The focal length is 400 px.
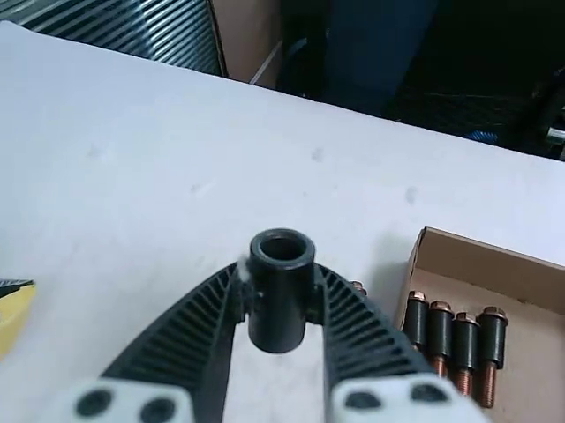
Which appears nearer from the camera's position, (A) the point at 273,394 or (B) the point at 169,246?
(A) the point at 273,394

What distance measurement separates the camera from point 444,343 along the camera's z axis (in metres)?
0.291

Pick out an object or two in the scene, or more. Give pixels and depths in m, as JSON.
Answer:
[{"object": "black cylindrical sleeve", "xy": [281, 308], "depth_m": 0.122}]

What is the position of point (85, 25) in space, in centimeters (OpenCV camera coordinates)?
(-41.6, -37.8, 80.5)

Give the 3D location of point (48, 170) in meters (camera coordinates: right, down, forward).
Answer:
(-0.268, -0.046, 0.441)

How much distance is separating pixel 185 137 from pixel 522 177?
1.262 ft

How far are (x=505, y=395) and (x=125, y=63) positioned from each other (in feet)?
2.051

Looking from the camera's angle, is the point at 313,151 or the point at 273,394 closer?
the point at 273,394

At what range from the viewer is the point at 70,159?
0.454 m

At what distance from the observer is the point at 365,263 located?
1.177ft

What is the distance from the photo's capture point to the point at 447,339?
0.293 metres

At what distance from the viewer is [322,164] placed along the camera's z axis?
44.8 centimetres

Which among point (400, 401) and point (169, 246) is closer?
point (400, 401)

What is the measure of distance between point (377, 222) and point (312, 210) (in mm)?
66

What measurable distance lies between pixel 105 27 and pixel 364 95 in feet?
2.060

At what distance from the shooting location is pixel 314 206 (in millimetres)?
405

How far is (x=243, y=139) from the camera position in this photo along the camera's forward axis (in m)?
0.478

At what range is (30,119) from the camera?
0.505 meters
